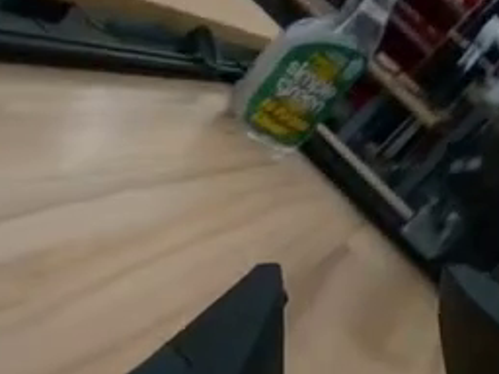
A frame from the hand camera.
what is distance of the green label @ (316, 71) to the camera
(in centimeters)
Roughly 68.7 centimeters.
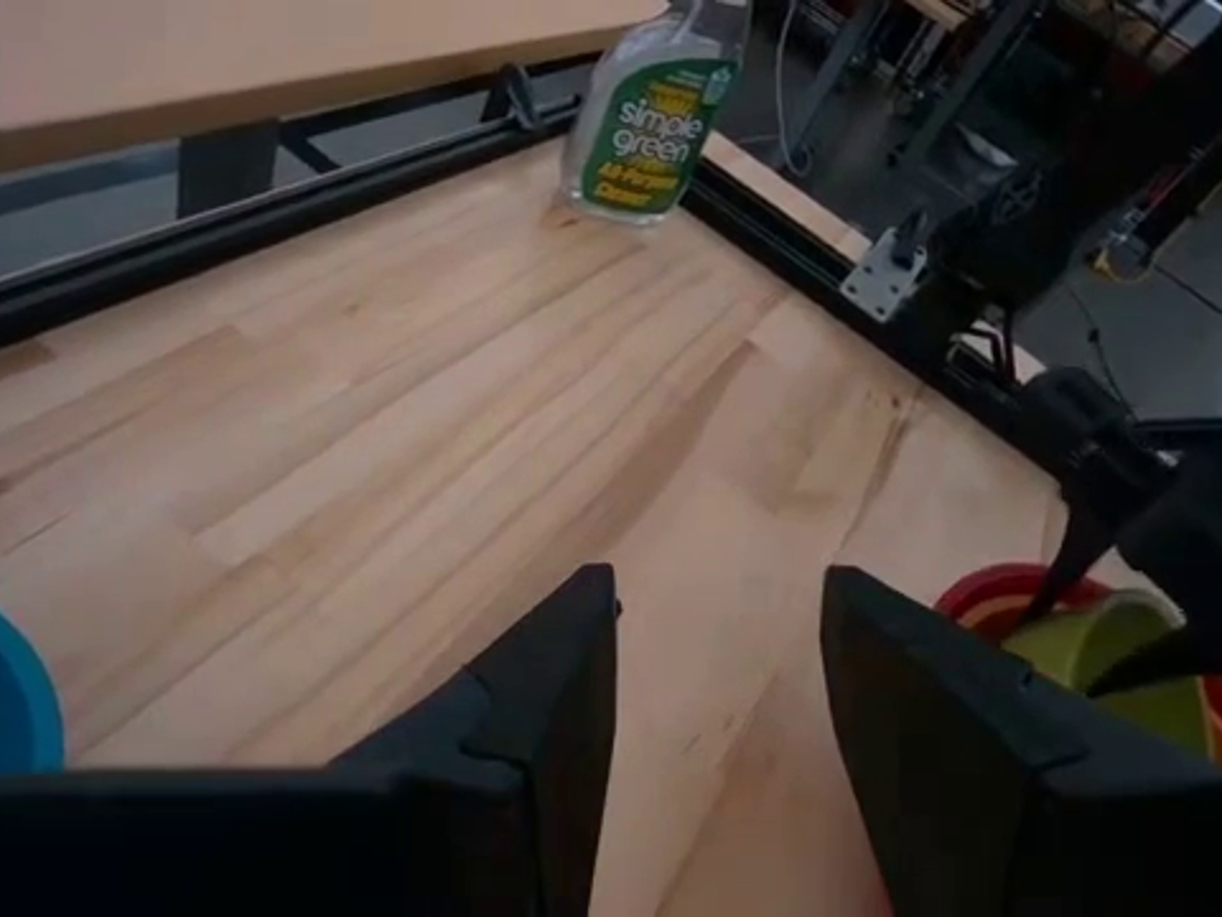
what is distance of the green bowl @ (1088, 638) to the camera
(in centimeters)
Roughly 36.0 centimeters.
